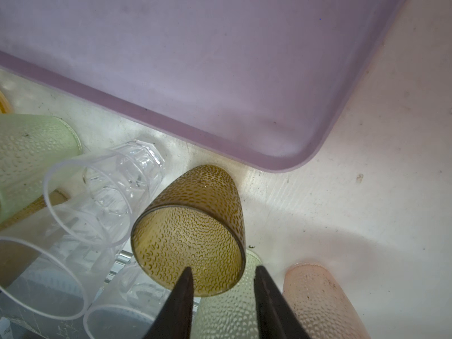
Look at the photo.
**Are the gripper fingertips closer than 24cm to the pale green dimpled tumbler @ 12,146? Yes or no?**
Yes

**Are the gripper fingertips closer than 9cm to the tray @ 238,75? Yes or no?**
No

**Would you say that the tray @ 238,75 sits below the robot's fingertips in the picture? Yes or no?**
No

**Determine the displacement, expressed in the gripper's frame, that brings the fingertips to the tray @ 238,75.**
Right by 1.0cm; up by 8.3cm; forward by 9.4cm

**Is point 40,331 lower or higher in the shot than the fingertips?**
Lower

